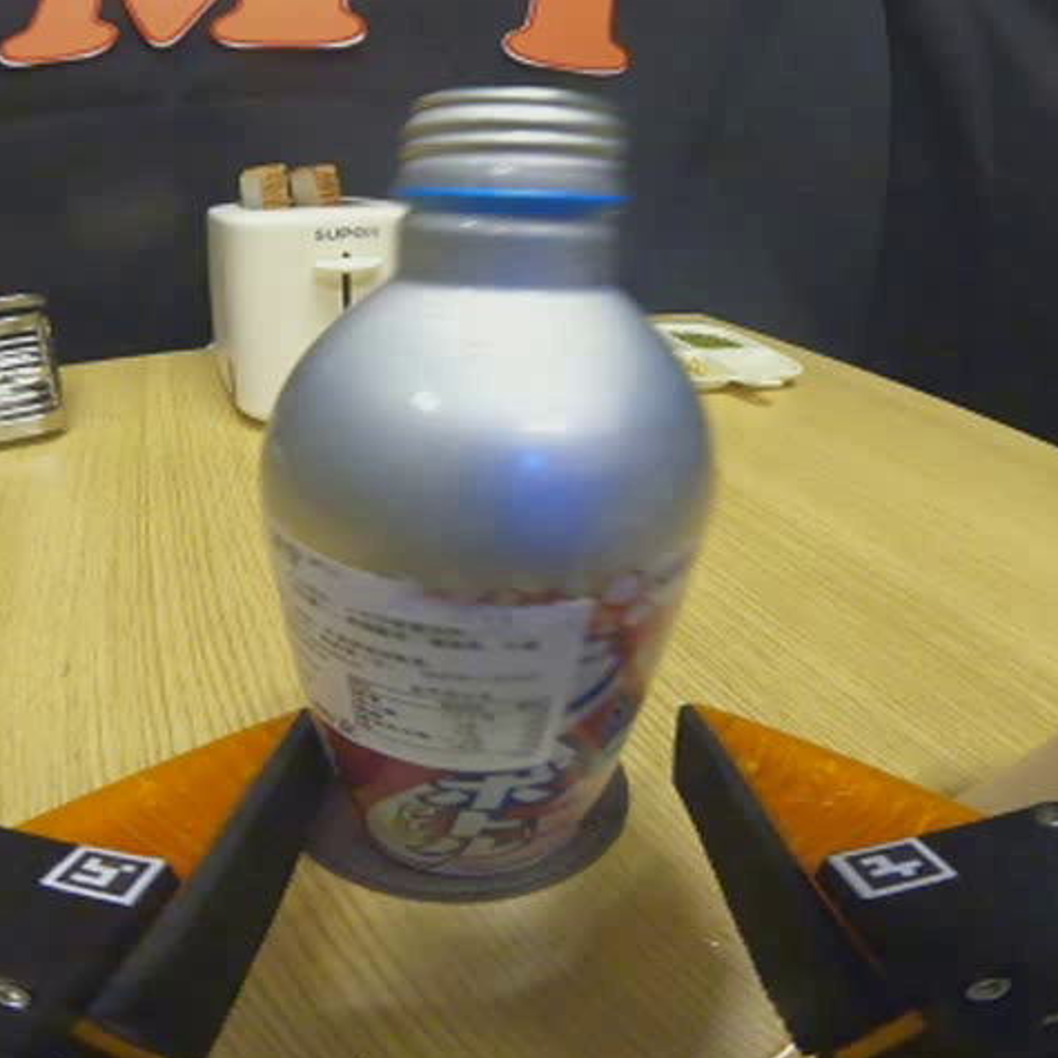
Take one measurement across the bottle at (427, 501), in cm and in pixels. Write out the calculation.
Actual span ≈ 6.2 cm
Opposite edges: (267, 523), (713, 462)
Apparent span = sqrt((713 - 267)^2 + (523 - 462)^2) = 450 px
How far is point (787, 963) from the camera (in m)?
0.074
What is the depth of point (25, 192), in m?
0.507
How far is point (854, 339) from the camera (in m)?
0.864
